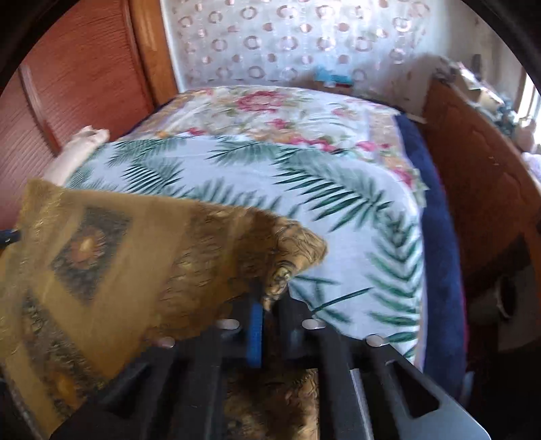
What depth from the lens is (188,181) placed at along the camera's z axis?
0.620 feet

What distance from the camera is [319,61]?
1.259m

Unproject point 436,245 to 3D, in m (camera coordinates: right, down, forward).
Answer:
(0.407, 0.037, 0.397)

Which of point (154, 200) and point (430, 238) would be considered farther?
point (430, 238)

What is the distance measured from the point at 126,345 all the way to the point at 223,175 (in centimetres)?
16.7

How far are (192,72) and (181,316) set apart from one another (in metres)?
2.265

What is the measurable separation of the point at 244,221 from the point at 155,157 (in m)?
0.169

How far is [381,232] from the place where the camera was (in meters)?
0.149

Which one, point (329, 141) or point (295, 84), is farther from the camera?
point (295, 84)

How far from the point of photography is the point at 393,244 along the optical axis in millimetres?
142

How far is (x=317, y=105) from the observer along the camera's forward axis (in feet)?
2.806

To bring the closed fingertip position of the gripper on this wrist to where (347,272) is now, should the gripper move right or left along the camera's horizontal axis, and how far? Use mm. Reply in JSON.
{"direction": "right", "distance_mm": 50}

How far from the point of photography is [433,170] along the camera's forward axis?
0.574 metres

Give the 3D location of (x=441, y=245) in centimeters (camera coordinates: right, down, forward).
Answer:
(42.6, 3.8, 39.5)

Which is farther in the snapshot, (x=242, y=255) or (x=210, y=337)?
(x=242, y=255)

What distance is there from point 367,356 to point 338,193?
0.138m

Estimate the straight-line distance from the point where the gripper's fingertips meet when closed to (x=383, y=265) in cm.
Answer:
8.0

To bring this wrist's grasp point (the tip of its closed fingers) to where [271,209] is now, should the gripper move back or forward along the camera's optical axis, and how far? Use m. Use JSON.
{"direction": "forward", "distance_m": 0.035}

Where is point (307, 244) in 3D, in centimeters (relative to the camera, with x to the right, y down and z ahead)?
(2.2, 0.8, 12.4)

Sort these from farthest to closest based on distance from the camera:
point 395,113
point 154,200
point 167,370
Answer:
point 395,113 → point 154,200 → point 167,370

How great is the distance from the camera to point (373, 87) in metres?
1.284

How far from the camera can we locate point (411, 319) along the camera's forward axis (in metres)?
0.107

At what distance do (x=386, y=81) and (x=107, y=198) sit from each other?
6.304 feet

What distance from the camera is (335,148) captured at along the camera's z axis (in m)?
0.627

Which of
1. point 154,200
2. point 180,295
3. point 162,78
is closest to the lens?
point 180,295

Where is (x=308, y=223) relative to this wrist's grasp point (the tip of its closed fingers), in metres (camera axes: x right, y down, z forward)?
(0.027, -0.042, 0.026)

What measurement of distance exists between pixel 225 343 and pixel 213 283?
6.3cm
